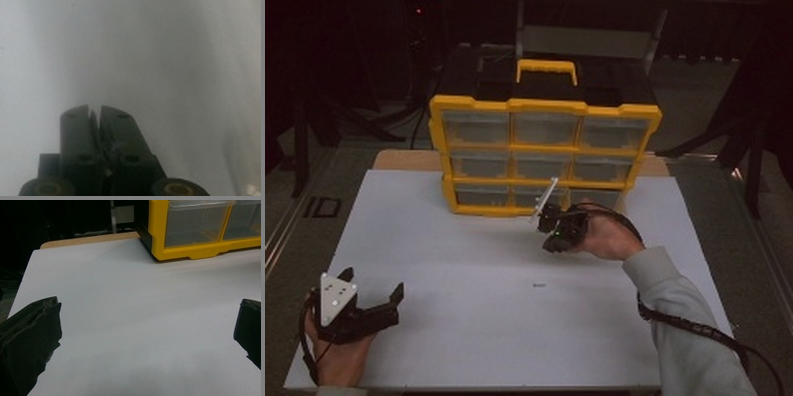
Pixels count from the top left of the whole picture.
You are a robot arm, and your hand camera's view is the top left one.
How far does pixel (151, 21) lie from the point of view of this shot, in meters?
About 0.193 m from the camera.
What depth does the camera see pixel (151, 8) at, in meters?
0.193 m.
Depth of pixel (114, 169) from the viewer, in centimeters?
It's 8.2 cm away.
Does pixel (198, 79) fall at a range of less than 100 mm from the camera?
no
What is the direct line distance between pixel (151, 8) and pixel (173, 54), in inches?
Roughly 1.1 in.
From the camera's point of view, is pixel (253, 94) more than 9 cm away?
yes
